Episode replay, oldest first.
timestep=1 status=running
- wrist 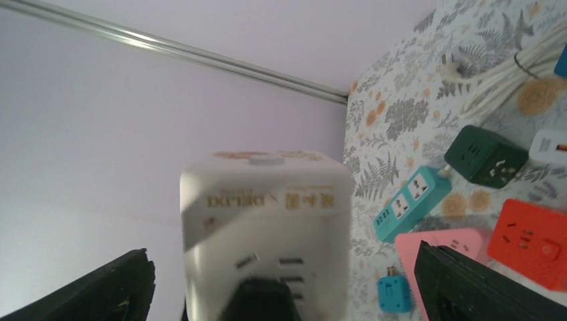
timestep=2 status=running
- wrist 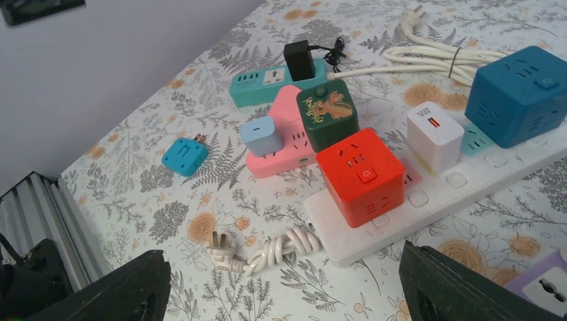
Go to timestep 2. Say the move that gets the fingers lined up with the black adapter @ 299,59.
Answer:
The end effector points straight at the black adapter @ 299,59 after shifting 9 mm to the right and 31 mm up.
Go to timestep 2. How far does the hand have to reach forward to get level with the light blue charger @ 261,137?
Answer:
The light blue charger @ 261,137 lies ahead of the gripper tips, along the gripper axis, by 239 mm.
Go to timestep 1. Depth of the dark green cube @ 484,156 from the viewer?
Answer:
The estimated depth of the dark green cube @ 484,156 from the camera is 327 mm.
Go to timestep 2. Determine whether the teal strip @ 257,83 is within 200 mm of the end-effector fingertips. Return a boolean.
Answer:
false
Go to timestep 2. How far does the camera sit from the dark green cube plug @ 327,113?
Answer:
By my estimate, the dark green cube plug @ 327,113 is 298 mm from the camera.
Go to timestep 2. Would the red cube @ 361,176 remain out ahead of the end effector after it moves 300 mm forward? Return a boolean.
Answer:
false
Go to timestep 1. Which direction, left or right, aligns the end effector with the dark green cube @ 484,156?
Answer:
With respect to the fingers, the dark green cube @ 484,156 is located on the right.
